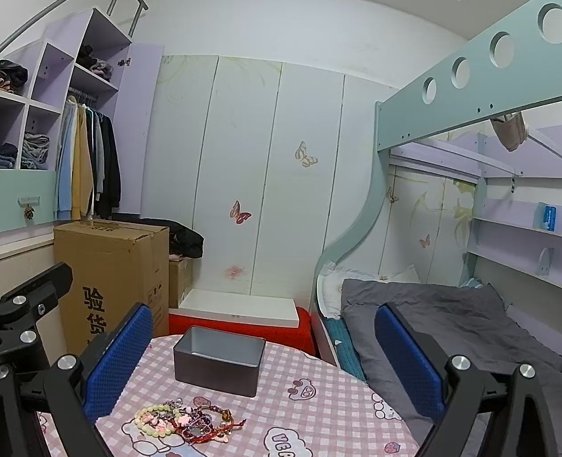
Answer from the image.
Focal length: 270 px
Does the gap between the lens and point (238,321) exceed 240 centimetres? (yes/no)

No

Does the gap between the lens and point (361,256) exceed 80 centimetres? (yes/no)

Yes

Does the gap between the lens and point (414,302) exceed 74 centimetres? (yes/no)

Yes

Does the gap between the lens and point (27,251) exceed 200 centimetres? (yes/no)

No

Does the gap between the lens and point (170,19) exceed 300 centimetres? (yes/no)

No

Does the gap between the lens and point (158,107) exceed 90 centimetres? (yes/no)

Yes

